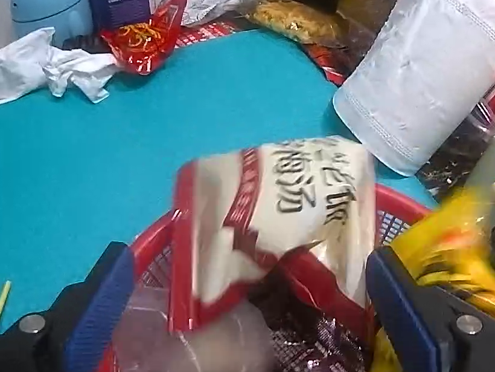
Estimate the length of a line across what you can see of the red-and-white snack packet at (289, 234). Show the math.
Actual span: about 7.4 cm
Edges: (173, 230), (374, 238)
Apparent span = sqrt((374 - 173)^2 + (238 - 230)^2) = 201 px
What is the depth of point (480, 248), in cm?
12.9
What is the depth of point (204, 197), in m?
0.140
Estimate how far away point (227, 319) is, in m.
0.128
